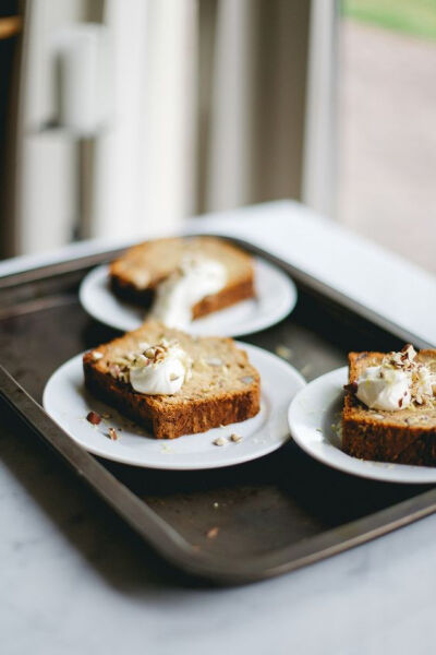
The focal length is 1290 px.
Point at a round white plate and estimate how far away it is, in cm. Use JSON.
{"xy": [184, 447], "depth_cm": 77.4}
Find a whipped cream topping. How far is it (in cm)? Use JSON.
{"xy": [186, 289], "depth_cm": 94.0}
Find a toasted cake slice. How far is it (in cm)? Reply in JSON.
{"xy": [196, 395], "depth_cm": 79.1}
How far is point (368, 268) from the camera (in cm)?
106.4
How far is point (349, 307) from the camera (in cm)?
92.0
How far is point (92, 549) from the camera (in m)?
0.709
